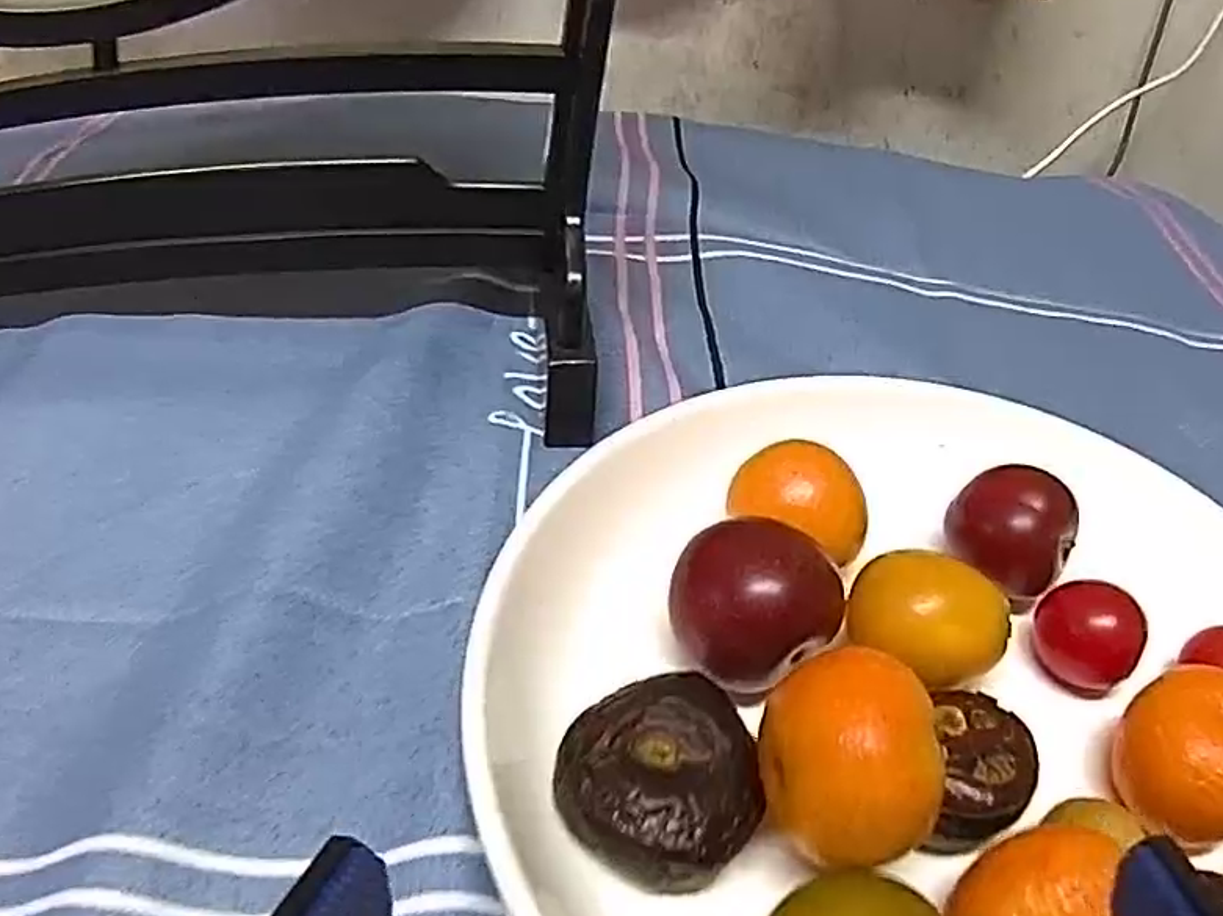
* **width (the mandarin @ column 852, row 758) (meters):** 0.034
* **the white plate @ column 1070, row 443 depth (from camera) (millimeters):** 302
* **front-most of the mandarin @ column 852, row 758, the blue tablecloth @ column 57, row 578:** mandarin
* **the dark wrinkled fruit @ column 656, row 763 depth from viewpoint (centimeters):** 18.9
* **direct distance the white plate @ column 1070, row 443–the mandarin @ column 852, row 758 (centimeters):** 17.6
